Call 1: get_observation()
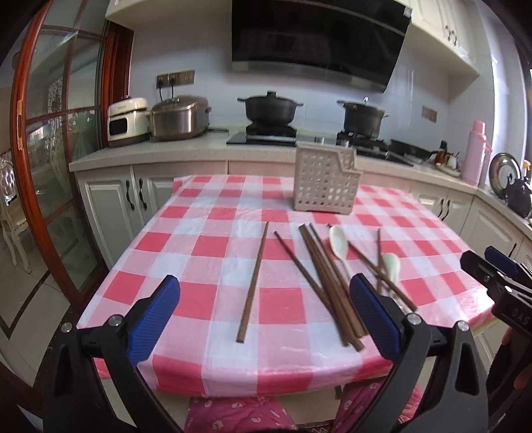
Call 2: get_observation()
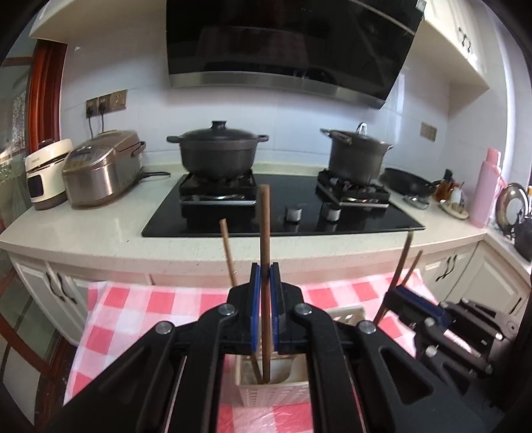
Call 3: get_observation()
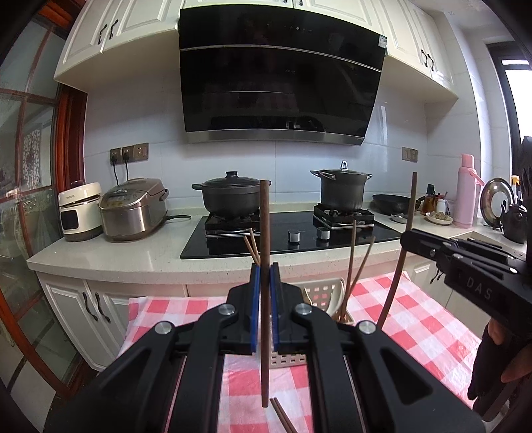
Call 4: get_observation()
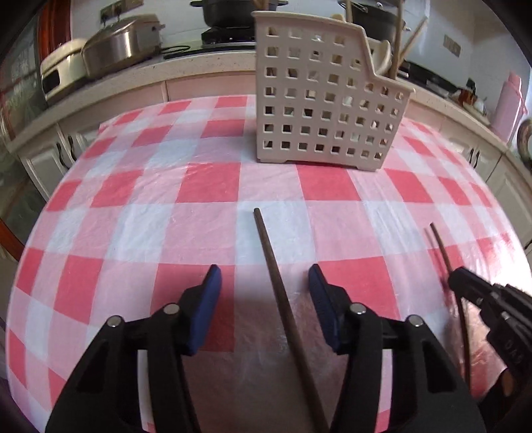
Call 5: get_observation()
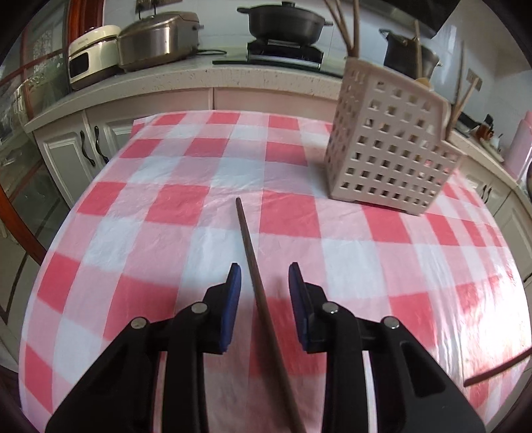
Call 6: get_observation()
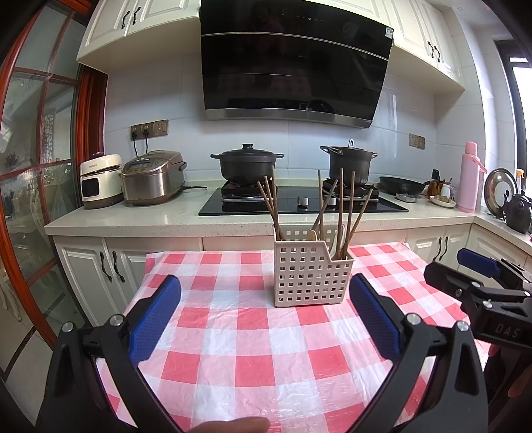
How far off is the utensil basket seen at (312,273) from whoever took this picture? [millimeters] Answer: Roughly 352 mm.
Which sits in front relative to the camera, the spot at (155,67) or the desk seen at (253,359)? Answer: Closer: the desk seen at (253,359)
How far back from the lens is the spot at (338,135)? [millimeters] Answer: I'd say 1087 mm.
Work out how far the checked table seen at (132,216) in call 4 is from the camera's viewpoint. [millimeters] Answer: The depth is 158 mm.
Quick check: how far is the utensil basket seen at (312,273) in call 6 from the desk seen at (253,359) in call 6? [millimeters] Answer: My estimate is 181 mm.
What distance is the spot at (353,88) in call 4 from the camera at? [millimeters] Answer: Roughly 136 mm from the viewpoint.
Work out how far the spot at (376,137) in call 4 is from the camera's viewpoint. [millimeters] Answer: 172 mm or so.
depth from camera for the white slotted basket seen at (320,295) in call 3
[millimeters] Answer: 352 mm.
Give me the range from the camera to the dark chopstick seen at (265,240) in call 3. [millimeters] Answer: I'd estimate 123 mm.
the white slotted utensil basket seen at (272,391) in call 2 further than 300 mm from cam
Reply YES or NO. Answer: NO.
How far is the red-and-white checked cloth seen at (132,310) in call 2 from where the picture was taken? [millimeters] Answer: It's about 323 mm away.
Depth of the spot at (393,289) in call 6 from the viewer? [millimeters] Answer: Roughly 403 mm.
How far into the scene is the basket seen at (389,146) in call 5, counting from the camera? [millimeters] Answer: Roughly 160 mm.
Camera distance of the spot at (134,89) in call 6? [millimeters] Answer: 875 mm.
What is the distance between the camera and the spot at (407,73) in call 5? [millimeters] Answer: That's 425 mm.
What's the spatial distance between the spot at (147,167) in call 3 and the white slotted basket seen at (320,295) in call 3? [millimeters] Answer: 1029 mm or so.
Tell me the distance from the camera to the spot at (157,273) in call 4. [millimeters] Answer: Looks like 127 mm.
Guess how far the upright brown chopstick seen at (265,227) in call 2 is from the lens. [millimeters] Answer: I'd estimate 128 mm.
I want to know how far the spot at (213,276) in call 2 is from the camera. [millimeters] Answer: I'd estimate 385 mm.
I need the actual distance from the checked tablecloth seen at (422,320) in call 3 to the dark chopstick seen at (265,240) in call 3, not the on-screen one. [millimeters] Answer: Around 518 mm, point to point.
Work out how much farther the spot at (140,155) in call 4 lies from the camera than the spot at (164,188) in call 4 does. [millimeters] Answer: Close to 39 mm.
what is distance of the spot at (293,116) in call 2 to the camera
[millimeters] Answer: Looks like 811 mm.
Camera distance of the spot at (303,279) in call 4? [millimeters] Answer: Depth: 129 mm.
